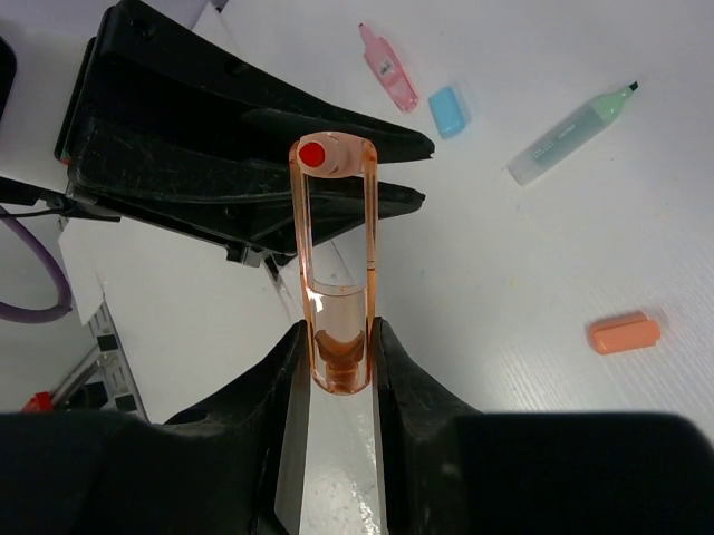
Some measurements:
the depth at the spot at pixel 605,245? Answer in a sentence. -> As far as I can tell, the spot at pixel 605,245 is 0.332 m from the camera.
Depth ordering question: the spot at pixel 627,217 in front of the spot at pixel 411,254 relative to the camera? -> yes
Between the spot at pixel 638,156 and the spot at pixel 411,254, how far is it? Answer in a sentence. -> The real-world distance between the spot at pixel 411,254 and the spot at pixel 638,156 is approximately 0.202 m.
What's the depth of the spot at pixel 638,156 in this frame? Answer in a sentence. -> From where the picture was taken, the spot at pixel 638,156 is about 0.317 m away.
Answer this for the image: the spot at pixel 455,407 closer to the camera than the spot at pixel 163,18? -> yes
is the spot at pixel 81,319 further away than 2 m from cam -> no
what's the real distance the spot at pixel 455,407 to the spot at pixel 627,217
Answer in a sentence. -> As the crow flies, the spot at pixel 455,407 to the spot at pixel 627,217 is 0.313 m.
